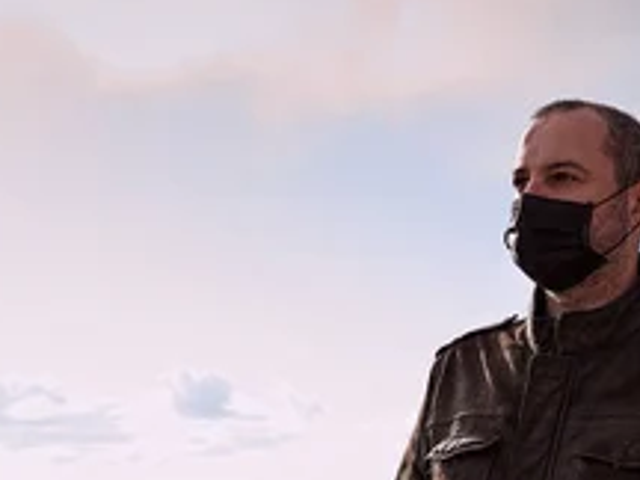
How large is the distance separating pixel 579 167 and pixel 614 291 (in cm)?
26

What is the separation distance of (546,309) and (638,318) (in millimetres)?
209

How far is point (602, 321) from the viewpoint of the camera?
2.90 metres

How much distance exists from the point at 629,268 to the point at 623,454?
0.45 meters

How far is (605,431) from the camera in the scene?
2.75 m

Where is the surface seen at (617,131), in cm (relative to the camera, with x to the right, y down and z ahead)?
(60, -22, 304)

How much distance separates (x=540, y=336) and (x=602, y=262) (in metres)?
0.19

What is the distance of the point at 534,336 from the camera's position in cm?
300

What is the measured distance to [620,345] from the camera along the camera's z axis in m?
2.89

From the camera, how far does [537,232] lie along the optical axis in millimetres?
2988

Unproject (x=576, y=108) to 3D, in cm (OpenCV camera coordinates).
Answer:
(52, -27, 306)

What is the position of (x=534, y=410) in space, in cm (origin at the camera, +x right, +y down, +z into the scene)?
(41, 33, 287)

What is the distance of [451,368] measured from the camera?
320 centimetres

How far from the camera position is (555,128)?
305 cm

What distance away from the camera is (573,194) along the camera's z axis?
9.83ft

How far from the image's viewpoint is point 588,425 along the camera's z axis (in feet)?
9.13

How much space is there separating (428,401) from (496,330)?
210mm
